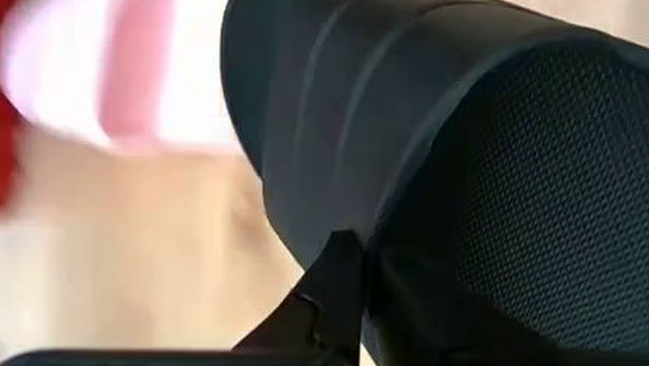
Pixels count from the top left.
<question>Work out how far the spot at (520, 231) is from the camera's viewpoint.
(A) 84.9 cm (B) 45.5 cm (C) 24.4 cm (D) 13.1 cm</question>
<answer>D</answer>
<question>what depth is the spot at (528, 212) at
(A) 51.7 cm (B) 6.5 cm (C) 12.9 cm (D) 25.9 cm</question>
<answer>C</answer>
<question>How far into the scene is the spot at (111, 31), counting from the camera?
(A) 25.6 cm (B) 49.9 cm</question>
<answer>A</answer>
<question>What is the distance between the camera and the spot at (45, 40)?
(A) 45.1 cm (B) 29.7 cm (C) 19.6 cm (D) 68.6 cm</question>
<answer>B</answer>
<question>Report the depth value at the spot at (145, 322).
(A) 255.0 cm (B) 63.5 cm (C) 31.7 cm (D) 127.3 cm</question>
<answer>C</answer>
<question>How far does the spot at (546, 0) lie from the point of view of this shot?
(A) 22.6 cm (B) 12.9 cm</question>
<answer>A</answer>
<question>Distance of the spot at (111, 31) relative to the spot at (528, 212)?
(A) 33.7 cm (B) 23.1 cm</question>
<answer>B</answer>
